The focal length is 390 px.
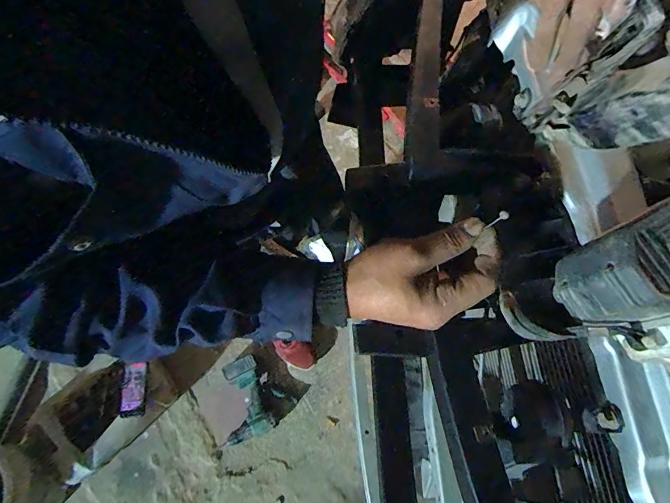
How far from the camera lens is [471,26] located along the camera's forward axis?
543mm

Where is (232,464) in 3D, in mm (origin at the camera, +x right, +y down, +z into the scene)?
(-307, 640, 1162)

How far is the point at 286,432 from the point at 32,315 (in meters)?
1.054

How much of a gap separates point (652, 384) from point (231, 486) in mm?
1165

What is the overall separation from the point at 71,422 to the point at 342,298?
1.164m

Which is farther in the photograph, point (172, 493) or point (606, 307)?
point (172, 493)

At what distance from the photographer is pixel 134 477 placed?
3.779 feet

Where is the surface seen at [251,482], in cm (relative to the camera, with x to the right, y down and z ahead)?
(-24.6, 68.9, 114.4)

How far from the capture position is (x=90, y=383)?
4.196 ft

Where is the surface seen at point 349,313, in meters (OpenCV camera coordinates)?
(0.013, 0.054, 0.334)

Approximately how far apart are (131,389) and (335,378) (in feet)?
1.920

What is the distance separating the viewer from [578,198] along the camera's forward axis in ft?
1.245

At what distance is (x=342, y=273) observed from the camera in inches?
13.19

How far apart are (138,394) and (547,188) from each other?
109.4 cm

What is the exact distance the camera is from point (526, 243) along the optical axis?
15.93 inches

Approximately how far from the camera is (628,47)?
0.815ft

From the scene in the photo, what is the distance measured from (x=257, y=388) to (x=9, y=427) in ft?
2.278

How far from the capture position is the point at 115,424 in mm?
1187

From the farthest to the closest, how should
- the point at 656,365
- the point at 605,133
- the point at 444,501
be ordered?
the point at 444,501
the point at 656,365
the point at 605,133

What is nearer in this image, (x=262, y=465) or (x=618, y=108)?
(x=618, y=108)

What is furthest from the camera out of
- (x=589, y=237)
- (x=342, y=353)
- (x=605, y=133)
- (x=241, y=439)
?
(x=342, y=353)

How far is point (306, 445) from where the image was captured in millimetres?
1186

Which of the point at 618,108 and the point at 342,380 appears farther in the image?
the point at 342,380
